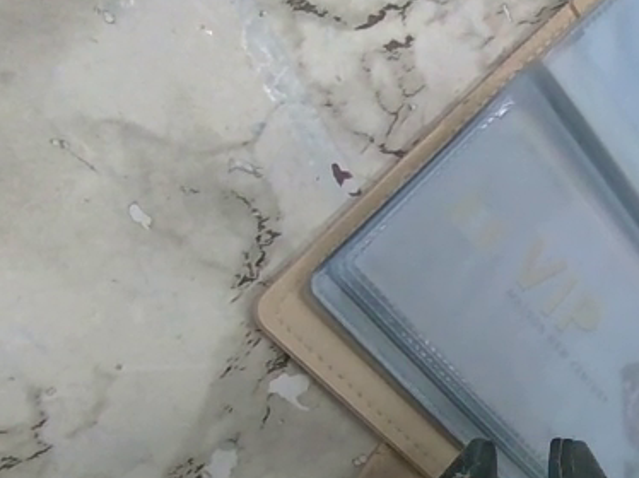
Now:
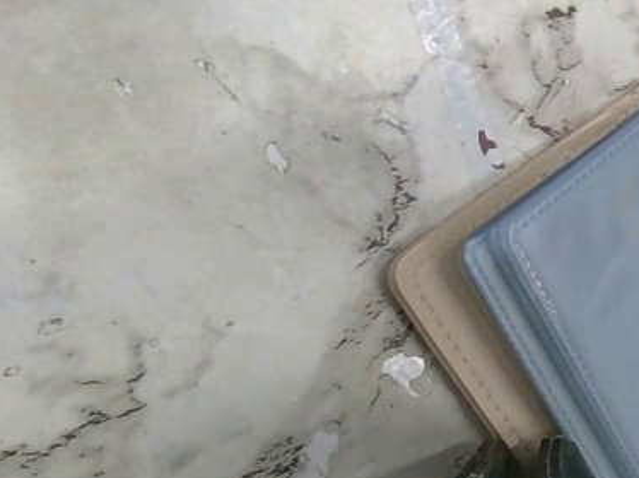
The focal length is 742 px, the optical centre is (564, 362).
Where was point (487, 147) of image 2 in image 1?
[342, 178]
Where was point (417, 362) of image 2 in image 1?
[301, 380]
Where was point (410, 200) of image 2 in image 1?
[274, 236]
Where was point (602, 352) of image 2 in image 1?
[469, 352]
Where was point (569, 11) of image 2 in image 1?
[407, 40]
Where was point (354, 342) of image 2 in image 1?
[238, 369]
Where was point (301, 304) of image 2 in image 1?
[183, 342]
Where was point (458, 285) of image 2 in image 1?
[320, 311]
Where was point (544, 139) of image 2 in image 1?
[391, 161]
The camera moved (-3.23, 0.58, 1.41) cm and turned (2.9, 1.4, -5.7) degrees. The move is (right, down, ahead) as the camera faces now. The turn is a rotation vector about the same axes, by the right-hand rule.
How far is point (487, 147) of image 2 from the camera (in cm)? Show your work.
Same point in image 1: (342, 178)
Lens distortion: small
Without the rotation = (342, 178) rotated by (-2.9, -1.4, 5.7) degrees = (342, 194)
Shift in x = 342 - 487 = -145 px
Pixels from centre = 342 - 564 = -222 px
Depth = (focal length · move right - pixels from centre · move ahead) / shift = (742 · (-3.23) - (-222) · 1.41) / (-145) = (-2396.66 - (-313.02)) / (-145) = -2083.64 / (-145) = 14.4 cm
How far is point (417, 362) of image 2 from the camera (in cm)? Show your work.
Same point in image 1: (301, 380)
Lens distortion: small
Without the rotation = (301, 380) rotated by (-2.9, -1.4, 5.7) degrees = (278, 390)
Shift in x = 278 - 417 = -139 px
Pixels from centre = 278 - 564 = -286 px
Depth = (focal length · move right - pixels from centre · move ahead) / shift = (742 · (-3.23) - (-286) · 1.41) / (-139) = (-2396.66 - (-403.26)) / (-139) = -1993.4 / (-139) = 14.3 cm
